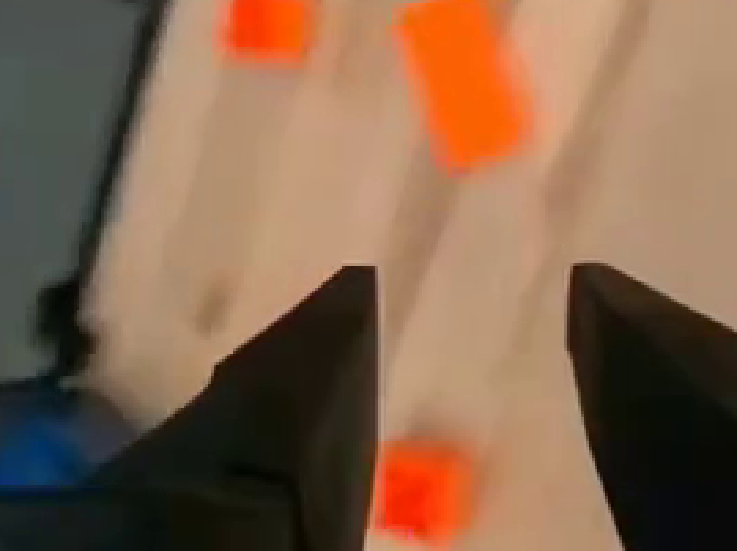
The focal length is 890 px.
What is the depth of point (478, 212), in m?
0.34
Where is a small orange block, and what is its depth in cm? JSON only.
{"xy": [420, 483], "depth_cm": 34.5}
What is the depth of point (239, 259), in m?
0.41
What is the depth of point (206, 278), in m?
0.42
